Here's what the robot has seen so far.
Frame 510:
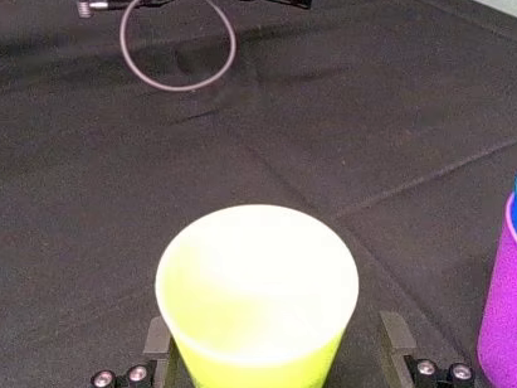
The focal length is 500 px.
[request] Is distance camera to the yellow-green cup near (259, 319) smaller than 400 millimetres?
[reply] Yes
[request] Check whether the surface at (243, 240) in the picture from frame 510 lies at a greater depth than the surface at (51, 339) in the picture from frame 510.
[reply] No
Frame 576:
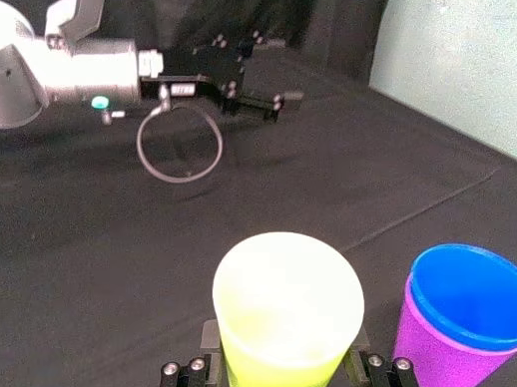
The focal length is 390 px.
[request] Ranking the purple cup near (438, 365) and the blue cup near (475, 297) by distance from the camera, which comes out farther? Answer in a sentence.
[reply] The blue cup, it's more distant.
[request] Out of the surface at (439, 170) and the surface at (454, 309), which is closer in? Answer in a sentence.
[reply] The surface at (454, 309) is nearer.
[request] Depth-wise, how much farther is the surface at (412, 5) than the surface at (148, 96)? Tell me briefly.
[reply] Around 480 millimetres deeper.
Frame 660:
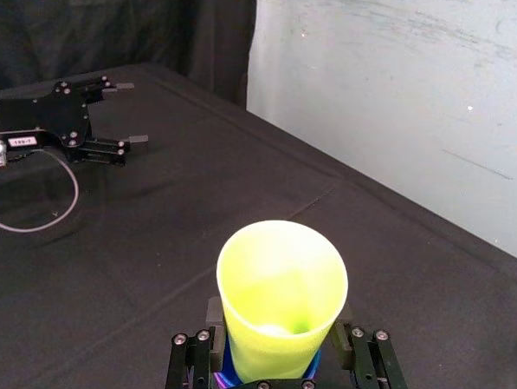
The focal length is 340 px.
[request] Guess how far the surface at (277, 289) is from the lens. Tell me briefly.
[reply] 182 millimetres from the camera.
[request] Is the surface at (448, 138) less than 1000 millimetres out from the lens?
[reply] Yes
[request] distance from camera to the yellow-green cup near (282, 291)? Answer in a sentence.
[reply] It's 182 millimetres away.
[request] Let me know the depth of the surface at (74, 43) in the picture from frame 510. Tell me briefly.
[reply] About 490 millimetres from the camera.
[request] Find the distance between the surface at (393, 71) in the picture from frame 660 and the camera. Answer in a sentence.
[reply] It's roughly 666 millimetres from the lens.
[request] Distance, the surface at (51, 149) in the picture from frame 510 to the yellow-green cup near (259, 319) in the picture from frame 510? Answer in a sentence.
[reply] It comes to 237 millimetres.
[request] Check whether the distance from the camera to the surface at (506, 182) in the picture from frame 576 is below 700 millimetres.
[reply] Yes
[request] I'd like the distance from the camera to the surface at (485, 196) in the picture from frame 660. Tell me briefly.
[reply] 623 millimetres from the camera.
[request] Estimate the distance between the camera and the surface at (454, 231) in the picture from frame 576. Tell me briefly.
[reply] 374 millimetres, roughly.
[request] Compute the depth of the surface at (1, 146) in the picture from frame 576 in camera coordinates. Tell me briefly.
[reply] Approximately 491 millimetres.
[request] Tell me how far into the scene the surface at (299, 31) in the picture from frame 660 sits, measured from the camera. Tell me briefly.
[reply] 799 millimetres.
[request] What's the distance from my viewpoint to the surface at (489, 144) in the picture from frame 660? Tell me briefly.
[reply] Around 585 millimetres.
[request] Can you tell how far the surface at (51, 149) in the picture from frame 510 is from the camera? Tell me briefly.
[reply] Looks like 353 millimetres.
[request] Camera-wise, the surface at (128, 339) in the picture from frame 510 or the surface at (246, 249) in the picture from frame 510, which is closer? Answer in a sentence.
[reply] The surface at (246, 249) in the picture from frame 510 sits closer.
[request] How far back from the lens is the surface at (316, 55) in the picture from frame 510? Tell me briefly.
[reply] Roughly 457 millimetres.
